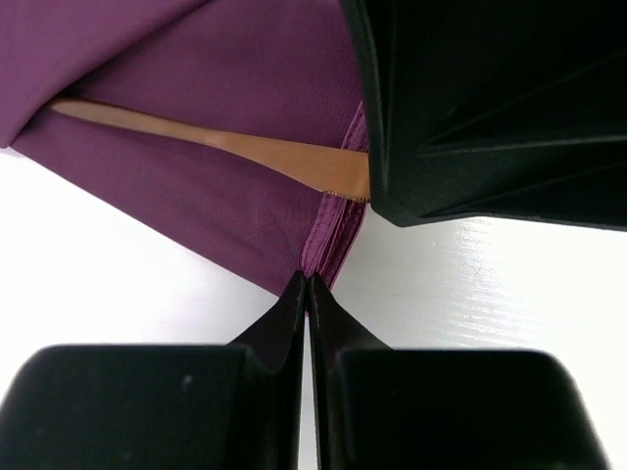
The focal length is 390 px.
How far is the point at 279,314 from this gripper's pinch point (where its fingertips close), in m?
0.048

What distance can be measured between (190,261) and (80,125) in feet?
0.247

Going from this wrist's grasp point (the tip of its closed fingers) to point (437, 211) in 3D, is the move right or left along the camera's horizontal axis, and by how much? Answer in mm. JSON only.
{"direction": "right", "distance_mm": 33}

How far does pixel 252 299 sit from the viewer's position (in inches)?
6.42

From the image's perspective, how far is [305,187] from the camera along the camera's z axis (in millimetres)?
141

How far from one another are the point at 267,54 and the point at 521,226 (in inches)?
4.29

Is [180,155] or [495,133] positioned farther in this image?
[180,155]

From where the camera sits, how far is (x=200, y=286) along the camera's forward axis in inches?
6.66

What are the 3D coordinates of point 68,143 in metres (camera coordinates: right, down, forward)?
(-0.108, -0.041, 0.166)

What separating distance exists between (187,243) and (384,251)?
0.082 meters

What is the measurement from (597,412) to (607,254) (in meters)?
0.056

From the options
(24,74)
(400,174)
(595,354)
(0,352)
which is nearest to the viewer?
(400,174)

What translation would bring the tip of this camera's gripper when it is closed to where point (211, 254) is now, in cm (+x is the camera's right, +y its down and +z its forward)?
(-4.0, -1.1, 1.0)

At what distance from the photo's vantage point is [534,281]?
134 mm

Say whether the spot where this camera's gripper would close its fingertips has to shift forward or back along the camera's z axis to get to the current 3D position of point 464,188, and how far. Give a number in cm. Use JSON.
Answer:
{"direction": "back", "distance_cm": 6.8}

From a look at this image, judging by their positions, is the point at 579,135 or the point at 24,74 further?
the point at 24,74

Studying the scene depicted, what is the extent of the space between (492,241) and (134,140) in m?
0.146

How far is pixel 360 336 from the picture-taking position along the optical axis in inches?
3.46

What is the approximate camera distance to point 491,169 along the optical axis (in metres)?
0.073

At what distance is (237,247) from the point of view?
0.503 ft

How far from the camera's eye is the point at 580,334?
0.132 meters

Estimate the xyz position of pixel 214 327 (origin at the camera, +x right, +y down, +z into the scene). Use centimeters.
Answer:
(-4.4, 4.0, 16.9)

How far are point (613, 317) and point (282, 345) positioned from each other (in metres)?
0.118

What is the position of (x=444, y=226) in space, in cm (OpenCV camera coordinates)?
(4.8, -0.4, 14.1)

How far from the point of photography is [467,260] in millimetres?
139

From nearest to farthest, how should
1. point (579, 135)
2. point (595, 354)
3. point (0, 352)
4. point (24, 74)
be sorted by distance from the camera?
point (579, 135)
point (595, 354)
point (24, 74)
point (0, 352)
